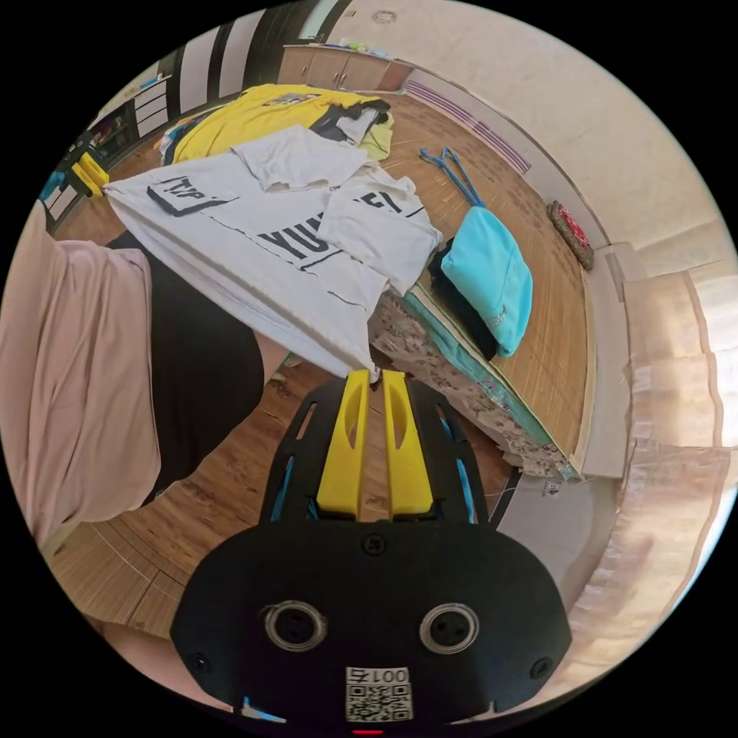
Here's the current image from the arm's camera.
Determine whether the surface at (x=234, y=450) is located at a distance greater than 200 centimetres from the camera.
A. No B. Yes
A. No
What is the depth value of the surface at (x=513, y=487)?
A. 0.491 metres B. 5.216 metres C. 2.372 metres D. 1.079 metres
D. 1.079 metres
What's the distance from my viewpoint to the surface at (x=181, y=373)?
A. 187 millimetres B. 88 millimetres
A. 187 millimetres
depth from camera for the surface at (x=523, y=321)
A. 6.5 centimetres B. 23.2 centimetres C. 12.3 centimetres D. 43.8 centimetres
D. 43.8 centimetres
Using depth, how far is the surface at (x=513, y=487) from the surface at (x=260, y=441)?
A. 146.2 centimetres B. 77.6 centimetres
A. 146.2 centimetres
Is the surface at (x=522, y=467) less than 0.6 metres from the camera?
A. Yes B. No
B. No
